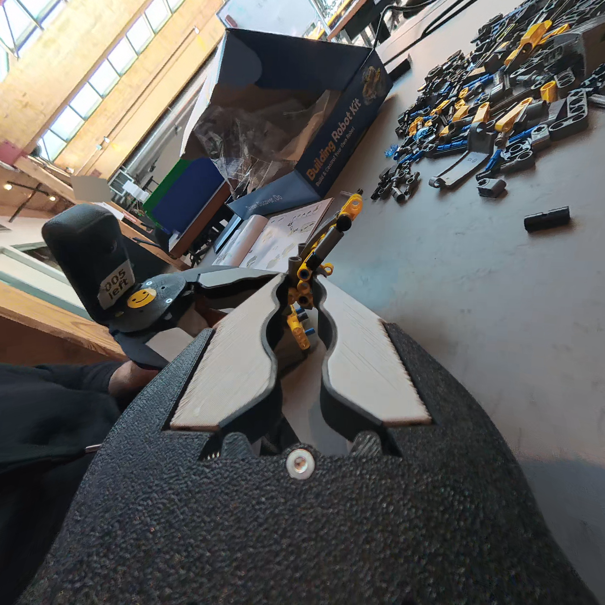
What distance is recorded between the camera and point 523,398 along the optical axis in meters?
0.101

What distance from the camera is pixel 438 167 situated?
22.0 cm

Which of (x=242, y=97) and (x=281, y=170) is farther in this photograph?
(x=242, y=97)

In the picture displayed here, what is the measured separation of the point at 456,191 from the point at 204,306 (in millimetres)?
239

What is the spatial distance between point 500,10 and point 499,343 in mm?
426

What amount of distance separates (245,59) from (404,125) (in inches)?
7.65

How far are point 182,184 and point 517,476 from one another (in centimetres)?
93.8

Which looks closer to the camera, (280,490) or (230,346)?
(280,490)

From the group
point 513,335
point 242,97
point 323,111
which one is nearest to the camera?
point 513,335

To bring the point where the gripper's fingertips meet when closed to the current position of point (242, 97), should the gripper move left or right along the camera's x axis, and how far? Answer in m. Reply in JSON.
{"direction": "left", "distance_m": 0.100}

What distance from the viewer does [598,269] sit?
107 mm

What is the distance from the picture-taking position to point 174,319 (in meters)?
0.223

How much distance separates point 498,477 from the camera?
53mm

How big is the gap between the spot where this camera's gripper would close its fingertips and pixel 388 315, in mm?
65

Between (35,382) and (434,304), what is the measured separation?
1.372 feet

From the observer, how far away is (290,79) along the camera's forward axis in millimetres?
315

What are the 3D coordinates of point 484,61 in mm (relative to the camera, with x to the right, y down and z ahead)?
(178, -235, 248)

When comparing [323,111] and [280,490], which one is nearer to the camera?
[280,490]

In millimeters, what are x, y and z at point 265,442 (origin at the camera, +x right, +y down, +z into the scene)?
(-26, 99, 180)

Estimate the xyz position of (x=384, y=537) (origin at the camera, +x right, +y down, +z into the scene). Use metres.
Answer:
(0.014, 0.039, 0.042)

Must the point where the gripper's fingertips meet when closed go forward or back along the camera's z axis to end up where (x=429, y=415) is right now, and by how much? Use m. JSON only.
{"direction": "back", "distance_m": 0.087}

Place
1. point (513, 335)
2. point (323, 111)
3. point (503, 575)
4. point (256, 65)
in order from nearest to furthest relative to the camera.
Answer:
point (503, 575) < point (513, 335) < point (256, 65) < point (323, 111)

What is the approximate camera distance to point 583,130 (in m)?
0.145

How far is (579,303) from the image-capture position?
10.5cm

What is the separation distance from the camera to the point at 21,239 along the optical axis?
4.176m

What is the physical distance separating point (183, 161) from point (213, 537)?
939 millimetres

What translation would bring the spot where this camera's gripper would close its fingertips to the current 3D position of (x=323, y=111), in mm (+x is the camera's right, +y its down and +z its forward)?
(29, -251, 199)
